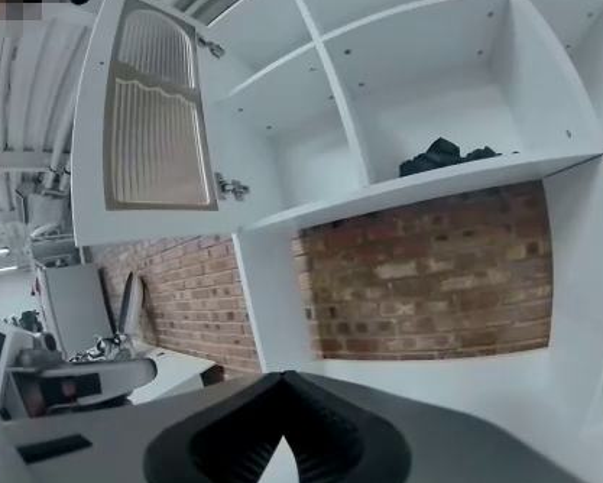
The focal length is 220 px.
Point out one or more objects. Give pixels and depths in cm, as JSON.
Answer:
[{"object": "door", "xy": [159, 117], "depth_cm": 34.2}]

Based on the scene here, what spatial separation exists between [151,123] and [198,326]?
99.7 cm

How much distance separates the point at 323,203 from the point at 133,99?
39.2 cm

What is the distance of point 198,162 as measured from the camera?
1.340 ft

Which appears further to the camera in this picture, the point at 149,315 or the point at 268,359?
the point at 149,315

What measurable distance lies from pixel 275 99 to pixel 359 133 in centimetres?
26.3

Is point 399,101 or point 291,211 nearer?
point 291,211

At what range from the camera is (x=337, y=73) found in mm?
396

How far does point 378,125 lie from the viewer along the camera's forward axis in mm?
544

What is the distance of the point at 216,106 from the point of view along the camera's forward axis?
0.47 m

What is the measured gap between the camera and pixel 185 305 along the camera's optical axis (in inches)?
41.52

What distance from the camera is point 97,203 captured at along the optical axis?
0.23 meters

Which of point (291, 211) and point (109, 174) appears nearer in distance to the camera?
point (109, 174)

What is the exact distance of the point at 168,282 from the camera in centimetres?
111.2

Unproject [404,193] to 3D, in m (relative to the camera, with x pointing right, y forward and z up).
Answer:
(0.181, 0.372, 0.087)

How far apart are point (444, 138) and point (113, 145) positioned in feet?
2.23

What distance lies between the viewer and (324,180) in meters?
0.62

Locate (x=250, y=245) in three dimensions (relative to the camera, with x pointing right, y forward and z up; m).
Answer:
(-0.118, 0.501, -0.007)
